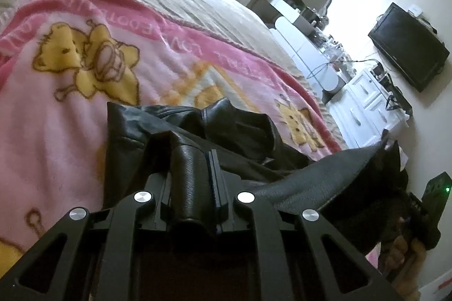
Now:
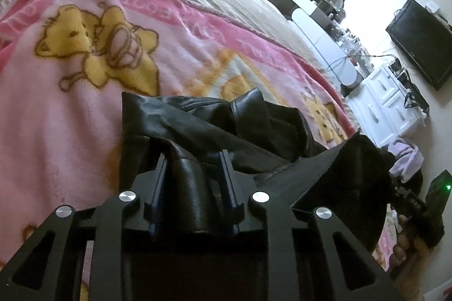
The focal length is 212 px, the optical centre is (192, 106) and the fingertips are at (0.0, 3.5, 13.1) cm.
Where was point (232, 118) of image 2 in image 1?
[202, 124]
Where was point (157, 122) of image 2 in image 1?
[135, 126]
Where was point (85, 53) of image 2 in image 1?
[76, 69]
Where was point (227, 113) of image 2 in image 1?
[197, 119]
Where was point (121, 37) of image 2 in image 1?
[107, 53]
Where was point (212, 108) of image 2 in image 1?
[183, 115]
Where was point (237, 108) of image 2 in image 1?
[207, 115]
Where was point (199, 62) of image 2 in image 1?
[176, 74]
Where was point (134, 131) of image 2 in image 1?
[117, 133]
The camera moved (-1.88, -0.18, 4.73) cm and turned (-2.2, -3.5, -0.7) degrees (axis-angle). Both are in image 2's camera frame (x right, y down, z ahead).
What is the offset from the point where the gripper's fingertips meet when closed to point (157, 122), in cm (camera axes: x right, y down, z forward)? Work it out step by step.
Match in image 1: (135, 126)
Lens distortion: small
Without the rotation = (135, 126) rotated by (2.2, 3.5, 0.7) degrees = (149, 117)
Parallax in x = 149 - 157 = -8 px, too small to triangulate
Depth by eye ~ 20.1 cm
Right of the camera = (x - centre x) * depth / focal length = (157 - 192) * 20.1 / 212 = -3.3 cm
Down from the camera = (y - centre y) * depth / focal length = (122 - 106) * 20.1 / 212 = 1.5 cm
From the fingertips = (right, down, depth) - fingertips = (-3.3, 1.5, 20.1) - (0.0, 3.5, 13.1) = (-3.3, -2.0, 7.0) cm
Would the fingertips close on that exact spot? no
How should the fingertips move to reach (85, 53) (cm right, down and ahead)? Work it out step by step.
Match in image 1: (76, 69)
Lens distortion: too large to triangulate
Depth by eye ~ 24.5 cm
Right of the camera ~ -14.0 cm
Down from the camera ~ -6.9 cm
From the fingertips = (right, down, depth) - fingertips = (-14.0, -6.9, 24.5) - (0.0, 3.5, 13.1) = (-14.0, -10.4, 11.4) cm
Would the fingertips close on that exact spot? no
